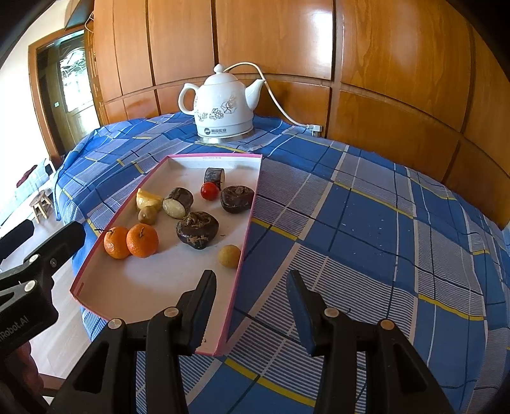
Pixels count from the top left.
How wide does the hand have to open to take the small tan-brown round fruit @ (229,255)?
2.2 cm or so.
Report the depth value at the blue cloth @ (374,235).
The blue cloth @ (374,235) sits about 23.9 cm away.
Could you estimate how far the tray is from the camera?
18.1 cm or so.
